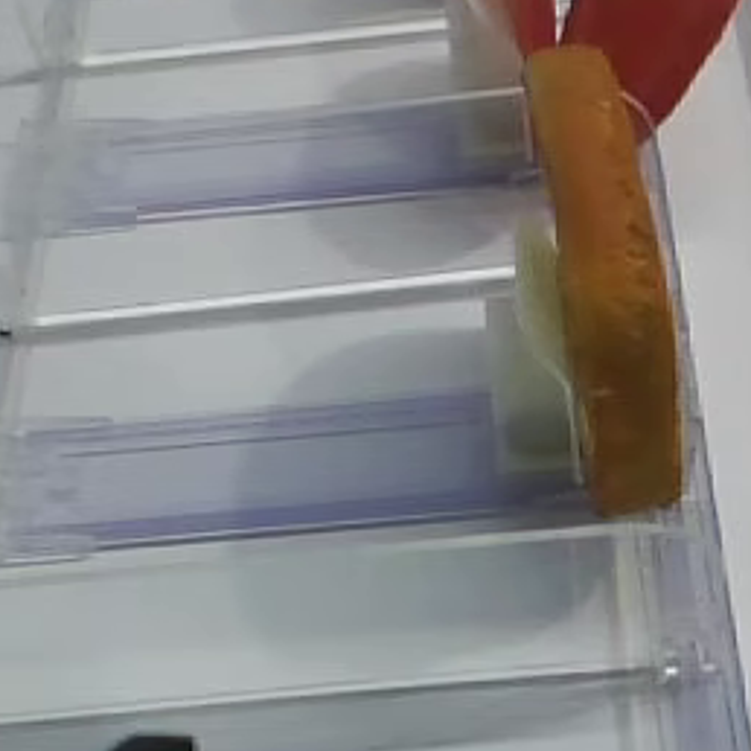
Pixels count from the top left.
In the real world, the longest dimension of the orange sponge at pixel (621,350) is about 9.5 cm.
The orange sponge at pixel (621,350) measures 1.8 cm across.
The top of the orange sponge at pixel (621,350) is 9.7 cm above the work surface.
